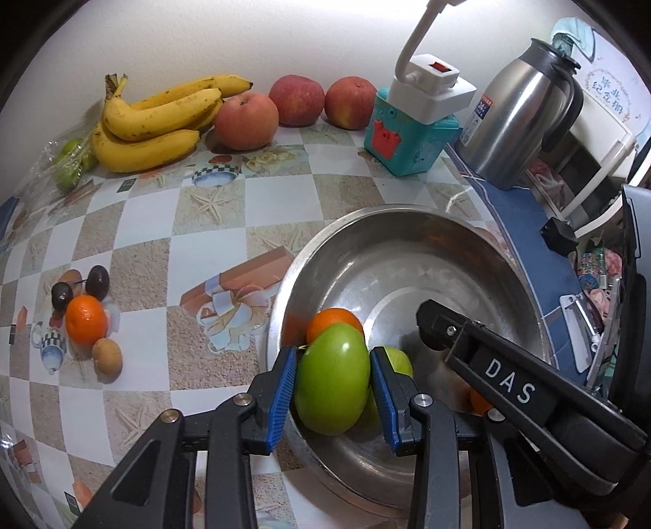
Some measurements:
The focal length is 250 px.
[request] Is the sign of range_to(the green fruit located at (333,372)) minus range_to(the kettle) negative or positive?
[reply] negative
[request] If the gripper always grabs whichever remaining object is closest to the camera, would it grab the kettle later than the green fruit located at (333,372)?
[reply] yes
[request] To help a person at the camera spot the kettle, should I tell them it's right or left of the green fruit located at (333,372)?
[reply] right
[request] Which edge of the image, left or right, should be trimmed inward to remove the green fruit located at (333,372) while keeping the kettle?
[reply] left
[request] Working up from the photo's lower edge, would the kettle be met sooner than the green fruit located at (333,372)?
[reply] no
